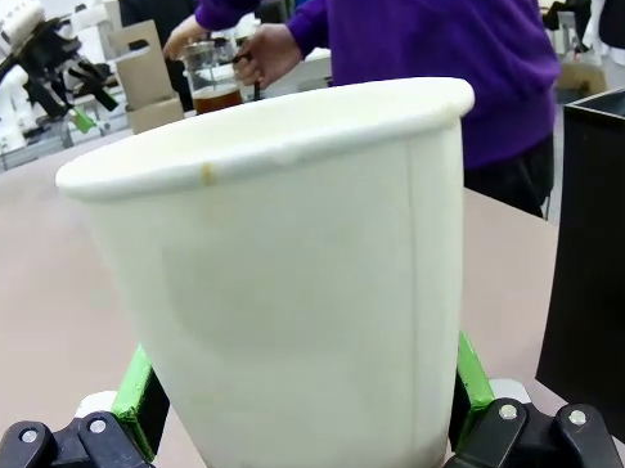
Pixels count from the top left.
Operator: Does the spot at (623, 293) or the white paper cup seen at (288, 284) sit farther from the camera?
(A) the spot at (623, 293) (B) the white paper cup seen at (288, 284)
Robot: (A) the spot at (623, 293)
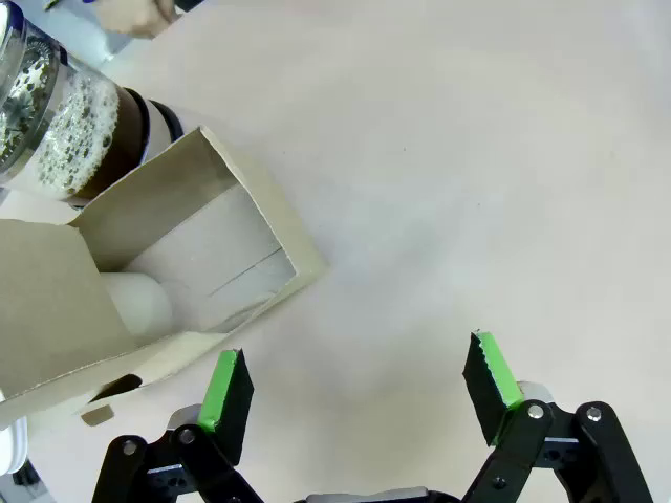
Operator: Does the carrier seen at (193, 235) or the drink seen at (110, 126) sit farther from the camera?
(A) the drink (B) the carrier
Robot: (B) the carrier
